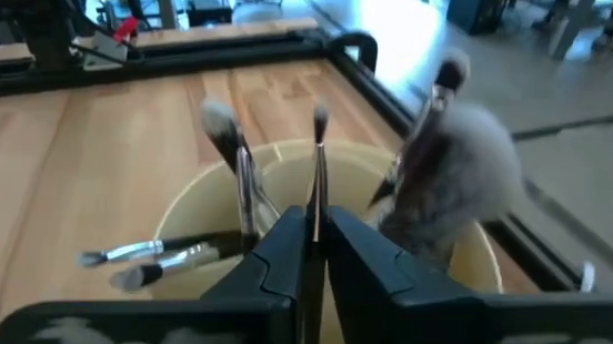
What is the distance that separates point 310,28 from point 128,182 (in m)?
0.385

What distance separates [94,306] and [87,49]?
500 mm

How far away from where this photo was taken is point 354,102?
0.429 meters

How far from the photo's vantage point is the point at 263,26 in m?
0.586

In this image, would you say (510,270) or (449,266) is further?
(510,270)

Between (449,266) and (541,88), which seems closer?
(449,266)

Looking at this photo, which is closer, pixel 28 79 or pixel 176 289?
pixel 176 289

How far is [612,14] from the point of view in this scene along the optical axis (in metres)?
2.598

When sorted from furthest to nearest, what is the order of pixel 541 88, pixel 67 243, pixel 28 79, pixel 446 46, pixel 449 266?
pixel 446 46
pixel 541 88
pixel 28 79
pixel 67 243
pixel 449 266

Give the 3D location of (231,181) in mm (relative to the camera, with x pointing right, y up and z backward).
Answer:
(-41, -5, -193)

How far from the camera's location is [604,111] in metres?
2.062

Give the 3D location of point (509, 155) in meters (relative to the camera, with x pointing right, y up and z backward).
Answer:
(0.058, 0.005, -0.106)

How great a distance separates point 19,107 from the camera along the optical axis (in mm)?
393

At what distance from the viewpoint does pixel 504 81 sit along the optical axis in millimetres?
2283

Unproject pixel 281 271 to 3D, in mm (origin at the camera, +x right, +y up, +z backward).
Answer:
(-5, -18, -67)

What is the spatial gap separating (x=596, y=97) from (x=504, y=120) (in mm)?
715

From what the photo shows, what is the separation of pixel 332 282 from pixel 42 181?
1.046 feet

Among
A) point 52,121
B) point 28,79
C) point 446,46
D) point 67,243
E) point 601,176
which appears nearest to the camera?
point 67,243

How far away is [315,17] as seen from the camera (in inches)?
118.94

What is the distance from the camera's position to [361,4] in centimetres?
331.7

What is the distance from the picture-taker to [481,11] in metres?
2.741

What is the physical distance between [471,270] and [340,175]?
0.230ft

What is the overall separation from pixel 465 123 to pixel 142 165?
29.5 cm
